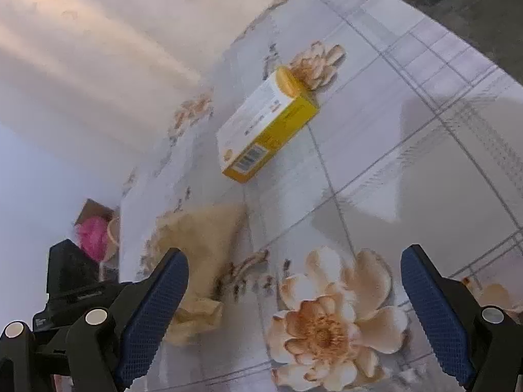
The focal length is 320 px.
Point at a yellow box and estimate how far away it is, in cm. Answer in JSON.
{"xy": [274, 112], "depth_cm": 28.5}
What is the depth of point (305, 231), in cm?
23.8
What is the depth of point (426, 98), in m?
0.208
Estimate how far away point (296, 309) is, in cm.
21.0
